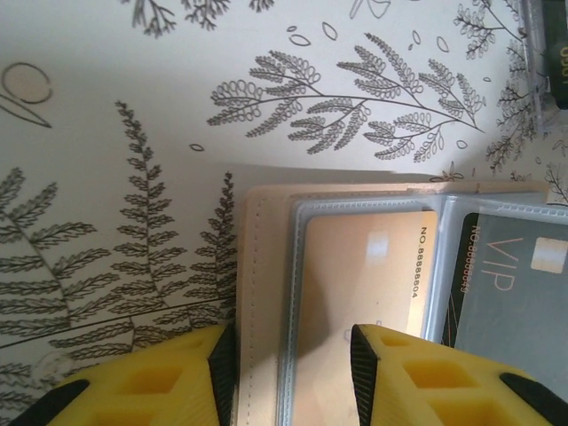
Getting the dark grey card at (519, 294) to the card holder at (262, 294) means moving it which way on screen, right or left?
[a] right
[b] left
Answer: [b] left
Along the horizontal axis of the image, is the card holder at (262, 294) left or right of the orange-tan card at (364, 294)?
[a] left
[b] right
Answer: [a] left
